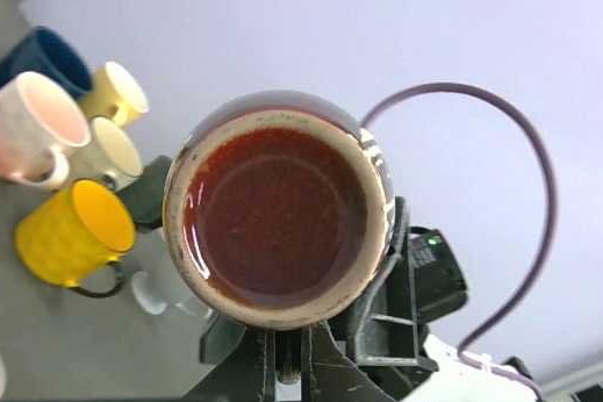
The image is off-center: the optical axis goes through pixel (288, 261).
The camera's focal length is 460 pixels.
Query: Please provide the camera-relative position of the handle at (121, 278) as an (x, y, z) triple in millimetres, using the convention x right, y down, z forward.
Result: -210, 22, 570
